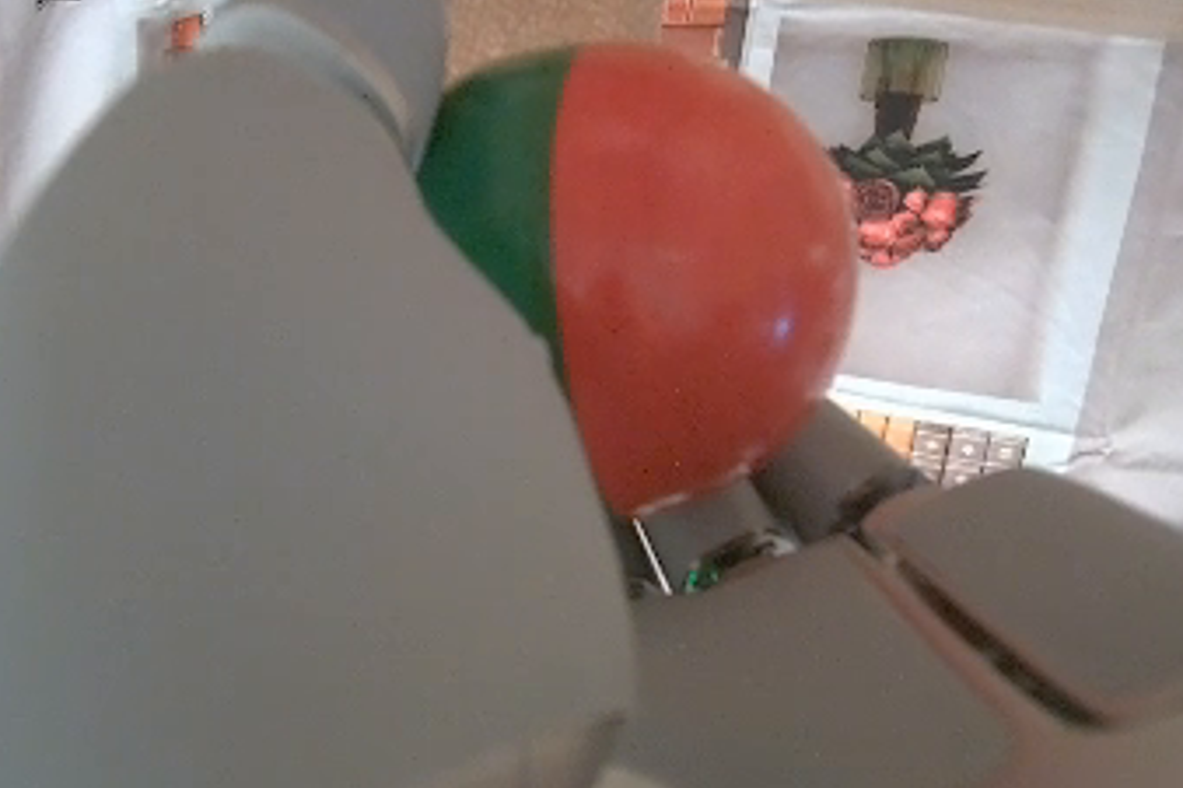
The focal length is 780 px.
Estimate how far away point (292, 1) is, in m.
0.076
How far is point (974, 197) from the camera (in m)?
0.422
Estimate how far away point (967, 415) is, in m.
0.434
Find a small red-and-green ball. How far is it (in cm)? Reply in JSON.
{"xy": [663, 250], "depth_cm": 8.9}
